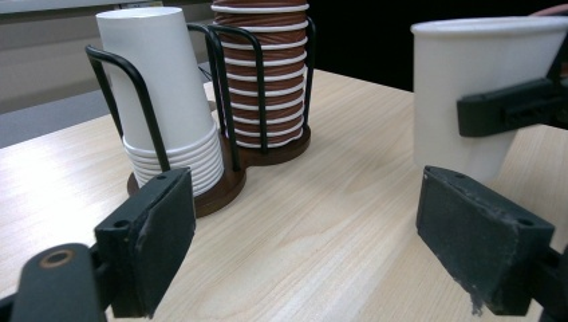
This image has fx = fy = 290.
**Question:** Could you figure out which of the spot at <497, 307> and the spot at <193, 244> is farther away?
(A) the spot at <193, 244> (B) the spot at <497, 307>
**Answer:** A

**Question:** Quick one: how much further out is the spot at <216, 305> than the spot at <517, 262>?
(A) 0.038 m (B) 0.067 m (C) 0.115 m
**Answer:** C

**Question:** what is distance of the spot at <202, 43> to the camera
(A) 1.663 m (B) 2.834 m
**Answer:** A

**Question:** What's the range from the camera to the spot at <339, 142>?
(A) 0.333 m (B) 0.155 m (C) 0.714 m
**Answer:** A

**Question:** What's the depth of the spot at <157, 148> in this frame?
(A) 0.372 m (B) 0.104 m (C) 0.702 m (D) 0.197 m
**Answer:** D

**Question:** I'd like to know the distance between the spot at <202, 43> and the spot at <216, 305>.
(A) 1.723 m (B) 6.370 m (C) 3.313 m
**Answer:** A

